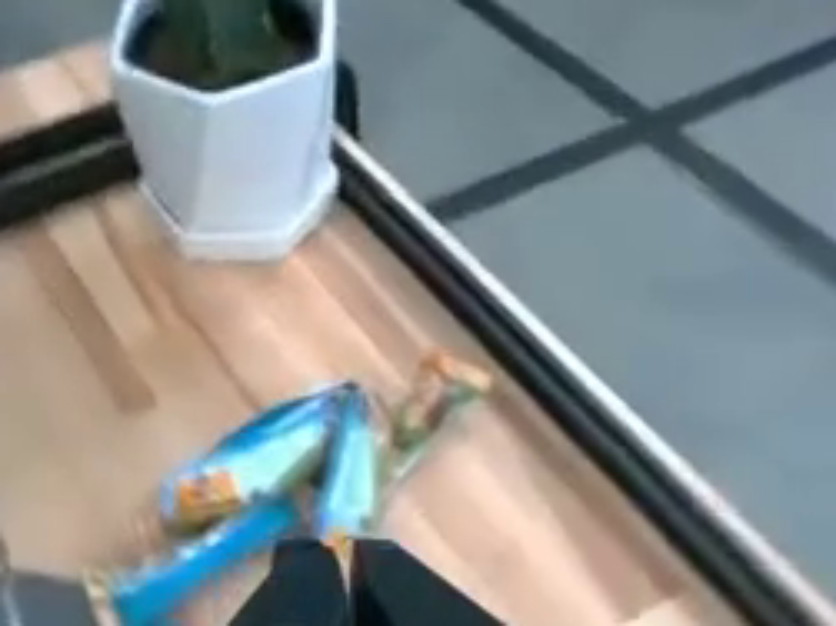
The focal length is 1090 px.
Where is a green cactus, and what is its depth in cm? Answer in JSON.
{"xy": [218, 48], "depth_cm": 62.3}
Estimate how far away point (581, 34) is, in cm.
235.0
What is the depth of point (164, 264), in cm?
71.6
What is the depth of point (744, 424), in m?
1.636
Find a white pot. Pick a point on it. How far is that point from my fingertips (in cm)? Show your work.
Where the fingertips would meet: pixel (365, 596), depth ≈ 10.9 cm
White pot: pixel (241, 181), depth ≈ 65.6 cm
Forward = object depth - fingertip depth = 65.6 - 10.9 = 54.7 cm
Right of the fingertips ≈ -2.2 cm
Down from the fingertips ≈ -15.7 cm
Total distance = √(forward² + right² + down²) = √(54.7² + (-2.2)² + (-15.7)²) = 57.0 cm
